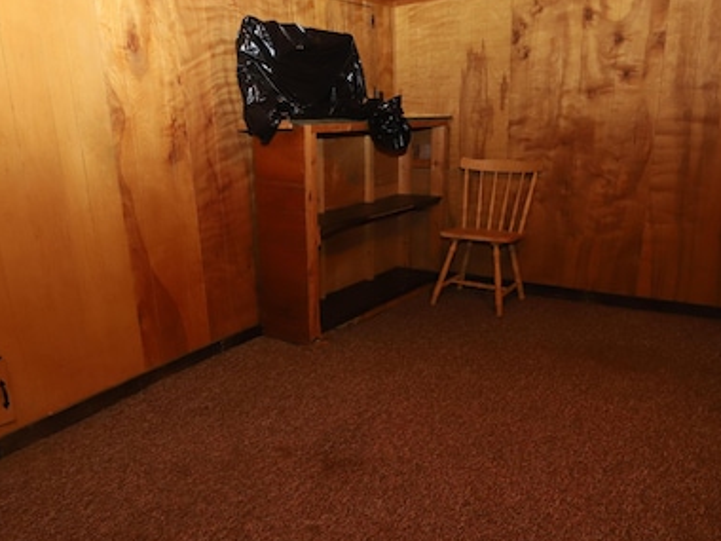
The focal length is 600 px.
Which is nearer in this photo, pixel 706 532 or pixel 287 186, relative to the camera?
pixel 706 532

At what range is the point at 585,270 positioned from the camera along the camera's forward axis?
385cm

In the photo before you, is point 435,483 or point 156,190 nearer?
point 435,483

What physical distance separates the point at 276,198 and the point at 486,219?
1.62 meters

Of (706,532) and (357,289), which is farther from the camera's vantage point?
(357,289)

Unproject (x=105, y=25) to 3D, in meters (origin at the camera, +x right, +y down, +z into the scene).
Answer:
(-1.01, -0.97, 2.37)

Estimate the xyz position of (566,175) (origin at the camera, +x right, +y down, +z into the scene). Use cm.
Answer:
(119, -54, 380)

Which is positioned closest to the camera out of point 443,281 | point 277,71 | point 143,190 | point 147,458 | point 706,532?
point 706,532

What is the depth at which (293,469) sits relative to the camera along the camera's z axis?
200 cm

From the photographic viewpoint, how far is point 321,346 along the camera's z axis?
312cm

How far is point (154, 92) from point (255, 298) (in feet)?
3.88

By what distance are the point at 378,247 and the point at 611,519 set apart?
2.64 meters

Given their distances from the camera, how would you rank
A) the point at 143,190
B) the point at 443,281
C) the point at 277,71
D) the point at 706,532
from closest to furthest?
the point at 706,532, the point at 143,190, the point at 277,71, the point at 443,281

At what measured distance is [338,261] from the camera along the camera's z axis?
3.86m

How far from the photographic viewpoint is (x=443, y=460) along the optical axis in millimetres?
2080

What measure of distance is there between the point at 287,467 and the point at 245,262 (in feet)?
4.61

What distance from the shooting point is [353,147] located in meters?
3.83

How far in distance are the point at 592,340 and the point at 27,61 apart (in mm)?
2842

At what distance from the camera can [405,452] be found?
2.12 meters

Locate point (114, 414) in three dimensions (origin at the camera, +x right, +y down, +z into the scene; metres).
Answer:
(-1.04, 0.61, 2.39)

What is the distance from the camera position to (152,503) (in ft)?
5.91

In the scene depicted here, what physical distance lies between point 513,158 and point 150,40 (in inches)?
90.7

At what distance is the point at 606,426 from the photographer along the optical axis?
2.33 meters
